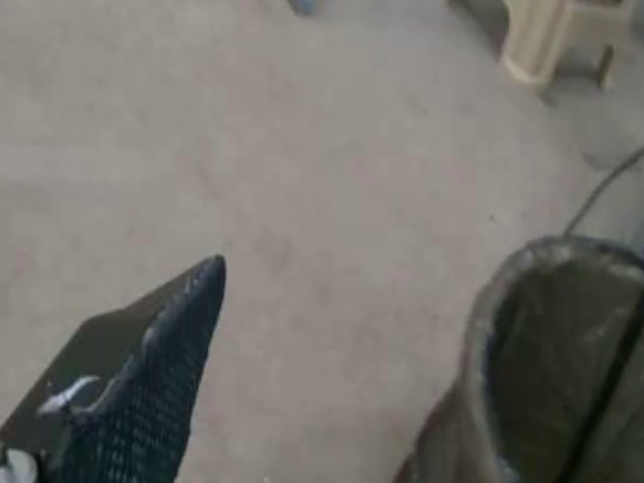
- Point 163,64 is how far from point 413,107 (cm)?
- approximately 41 cm
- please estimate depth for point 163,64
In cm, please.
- approximately 81 cm
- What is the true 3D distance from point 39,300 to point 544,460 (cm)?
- approximately 45 cm
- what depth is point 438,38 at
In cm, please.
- approximately 117 cm
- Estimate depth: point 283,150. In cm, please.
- approximately 77 cm
